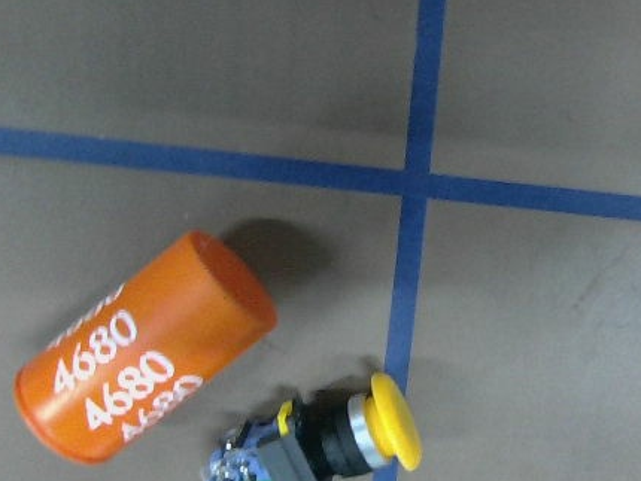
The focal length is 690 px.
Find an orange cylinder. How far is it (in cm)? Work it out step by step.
Pixel: (154, 340)
Endpoints: (100, 301), (181, 400)
Apparent size = sqrt((181 - 100)^2 + (400 - 301)^2) = 128 px
True size ≈ 4.3 cm
Distance from the camera = focal length * true size / apparent size = 690 * 4.3 / 128 = 23.2 cm
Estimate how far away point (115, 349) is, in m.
0.224
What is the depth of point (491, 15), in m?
0.258
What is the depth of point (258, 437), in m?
0.257
